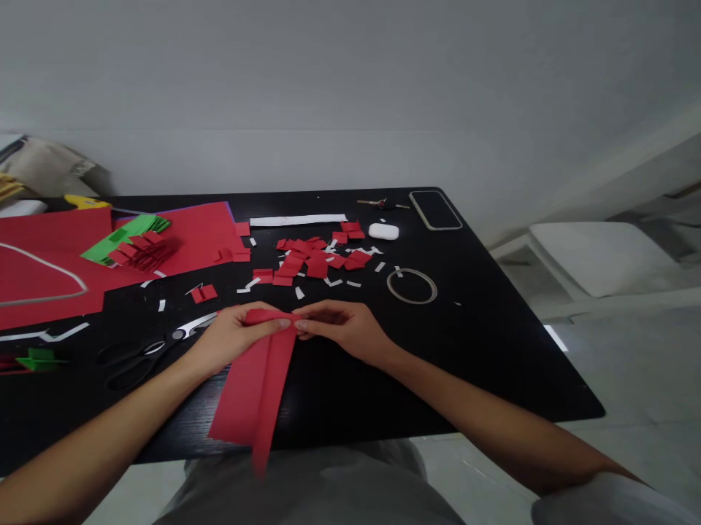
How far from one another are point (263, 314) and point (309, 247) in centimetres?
20.3

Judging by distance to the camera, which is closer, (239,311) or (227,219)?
(239,311)

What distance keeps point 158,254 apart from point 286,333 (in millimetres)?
289

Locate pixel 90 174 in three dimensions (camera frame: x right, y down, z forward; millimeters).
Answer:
(-718, -329, 501)

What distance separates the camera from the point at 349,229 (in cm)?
49.4

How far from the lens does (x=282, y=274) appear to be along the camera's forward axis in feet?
1.30

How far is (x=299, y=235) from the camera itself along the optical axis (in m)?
0.46

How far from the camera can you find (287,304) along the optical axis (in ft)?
1.22

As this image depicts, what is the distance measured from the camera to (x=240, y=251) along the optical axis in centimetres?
40.7

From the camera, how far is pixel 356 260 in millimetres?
452

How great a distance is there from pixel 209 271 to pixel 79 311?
0.22 metres

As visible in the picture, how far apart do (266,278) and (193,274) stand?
0.432ft

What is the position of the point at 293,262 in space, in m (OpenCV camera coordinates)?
(-0.105, 0.001, 0.415)

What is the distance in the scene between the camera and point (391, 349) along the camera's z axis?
29.5 cm

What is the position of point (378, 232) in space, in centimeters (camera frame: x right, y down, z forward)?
(5.3, -8.0, 49.5)

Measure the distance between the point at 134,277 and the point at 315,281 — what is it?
321 millimetres

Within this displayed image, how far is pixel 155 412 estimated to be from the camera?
20.9 cm

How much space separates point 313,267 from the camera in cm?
41.8

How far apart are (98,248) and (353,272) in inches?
18.54
